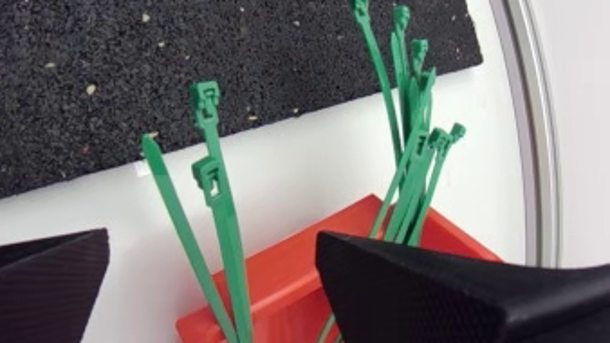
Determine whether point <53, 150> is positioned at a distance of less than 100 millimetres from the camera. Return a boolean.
False
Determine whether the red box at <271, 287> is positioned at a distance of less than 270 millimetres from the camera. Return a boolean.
True
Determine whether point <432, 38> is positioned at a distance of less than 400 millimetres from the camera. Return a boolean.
True
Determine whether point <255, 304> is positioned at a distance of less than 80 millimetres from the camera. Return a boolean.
False
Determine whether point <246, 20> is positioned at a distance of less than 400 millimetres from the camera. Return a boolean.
True
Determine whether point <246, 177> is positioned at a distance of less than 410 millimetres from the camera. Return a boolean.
True
